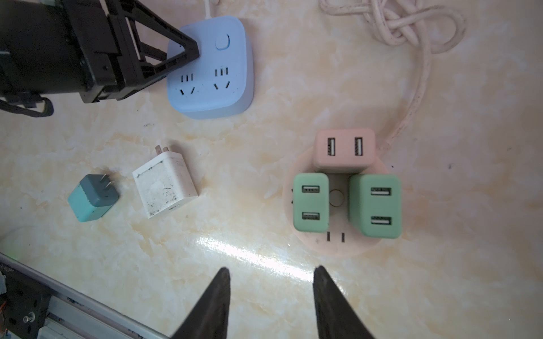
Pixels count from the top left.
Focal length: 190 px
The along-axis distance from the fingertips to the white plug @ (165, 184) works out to 120 mm.
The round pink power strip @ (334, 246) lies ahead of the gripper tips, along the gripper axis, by 65 mm.
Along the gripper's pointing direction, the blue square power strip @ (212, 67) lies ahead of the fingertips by 167 mm.
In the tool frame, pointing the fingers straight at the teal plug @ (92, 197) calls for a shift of 225 mm left and 47 mm down.
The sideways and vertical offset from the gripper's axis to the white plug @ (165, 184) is 118 mm left and 20 mm down.
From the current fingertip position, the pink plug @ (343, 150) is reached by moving 51 mm right, 40 mm up and 63 mm forward.
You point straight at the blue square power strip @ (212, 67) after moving 64 mm left and 89 mm up.
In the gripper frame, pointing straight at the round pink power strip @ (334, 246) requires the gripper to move down.
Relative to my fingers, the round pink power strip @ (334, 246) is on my right.
